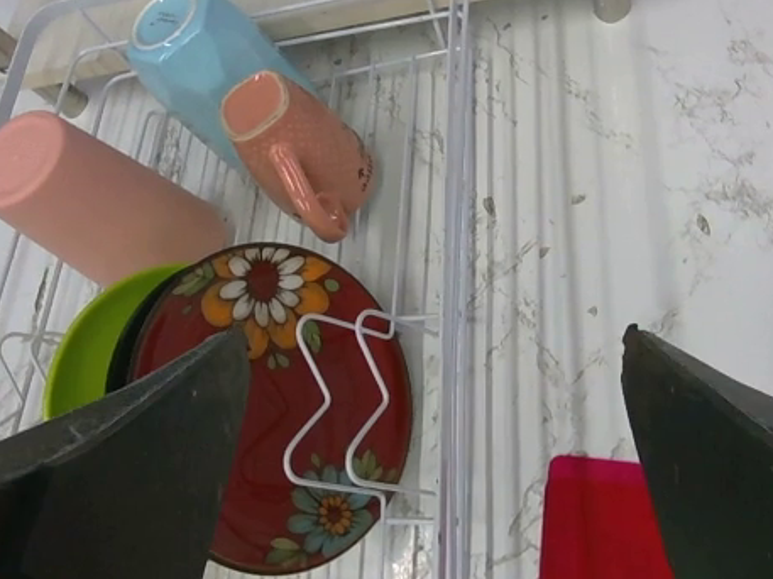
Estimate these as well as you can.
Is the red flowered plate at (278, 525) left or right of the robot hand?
I'd say left.

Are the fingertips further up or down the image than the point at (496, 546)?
In the image, the fingertips appear further up.

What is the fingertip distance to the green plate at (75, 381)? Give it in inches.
Estimated at 9 inches.

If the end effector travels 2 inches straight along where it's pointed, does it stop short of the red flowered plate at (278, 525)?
no

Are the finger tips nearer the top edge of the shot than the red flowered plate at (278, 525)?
Yes.

